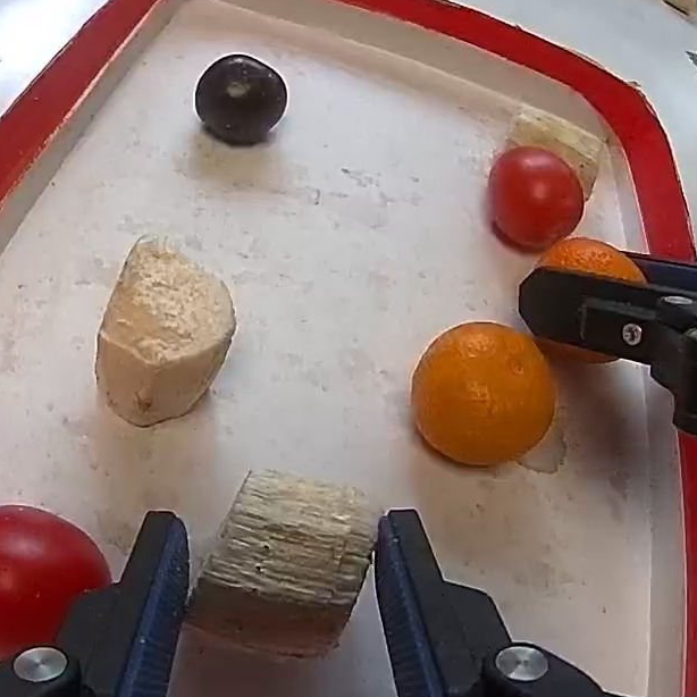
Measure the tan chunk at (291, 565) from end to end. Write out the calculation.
Physical size ≈ 2.6 cm
Opposite edges: (217, 540), (359, 588)
Apparent size = √((359 − 217)² + (588 − 540)²) = 150 px
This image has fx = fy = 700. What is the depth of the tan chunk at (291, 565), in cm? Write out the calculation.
Distance = focal length × physical size / apparent size = 700 × 2.6 / 150 = 12.1 cm
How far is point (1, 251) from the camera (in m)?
0.17
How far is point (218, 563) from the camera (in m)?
0.11
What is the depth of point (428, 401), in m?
0.16
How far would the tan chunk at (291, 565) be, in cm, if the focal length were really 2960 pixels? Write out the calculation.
Distance = focal length × physical size / apparent size = 2960 × 2.6 / 150 = 51.3 cm
